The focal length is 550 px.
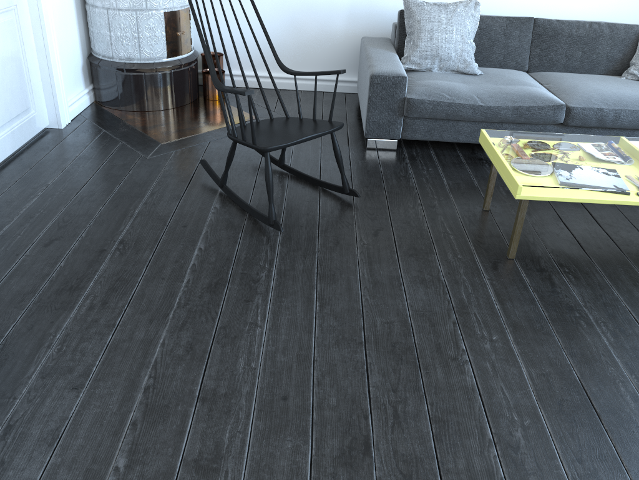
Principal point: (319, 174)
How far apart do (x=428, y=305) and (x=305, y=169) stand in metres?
1.25

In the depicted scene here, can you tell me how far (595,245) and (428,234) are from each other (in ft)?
2.53

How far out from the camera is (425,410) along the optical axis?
1.65 m

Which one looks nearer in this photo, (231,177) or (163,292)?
(163,292)

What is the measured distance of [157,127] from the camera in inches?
140

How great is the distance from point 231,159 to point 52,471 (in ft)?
5.13

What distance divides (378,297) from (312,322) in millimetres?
296

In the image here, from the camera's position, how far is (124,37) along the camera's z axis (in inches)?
142

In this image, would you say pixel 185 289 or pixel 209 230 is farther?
pixel 209 230

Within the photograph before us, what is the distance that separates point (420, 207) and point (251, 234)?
0.88 m

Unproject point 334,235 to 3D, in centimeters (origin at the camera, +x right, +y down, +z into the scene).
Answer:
(7, 28, 250)

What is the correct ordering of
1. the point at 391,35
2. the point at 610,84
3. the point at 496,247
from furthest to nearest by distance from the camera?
the point at 391,35, the point at 610,84, the point at 496,247

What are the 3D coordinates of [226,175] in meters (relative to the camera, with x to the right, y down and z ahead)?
(-0.47, 0.00, 2.77)

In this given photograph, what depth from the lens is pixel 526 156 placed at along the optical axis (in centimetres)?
1132

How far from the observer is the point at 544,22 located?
3829 millimetres

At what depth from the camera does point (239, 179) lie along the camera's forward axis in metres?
2.96

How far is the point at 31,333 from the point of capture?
73.2 inches

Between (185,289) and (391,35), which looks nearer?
(185,289)

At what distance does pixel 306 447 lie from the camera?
5.00 ft

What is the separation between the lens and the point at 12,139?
3051 millimetres

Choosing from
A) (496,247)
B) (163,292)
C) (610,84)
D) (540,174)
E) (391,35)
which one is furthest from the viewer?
(540,174)

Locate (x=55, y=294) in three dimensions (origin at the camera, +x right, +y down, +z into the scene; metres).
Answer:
(-0.98, 0.44, 2.04)

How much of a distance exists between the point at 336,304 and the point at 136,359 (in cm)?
73
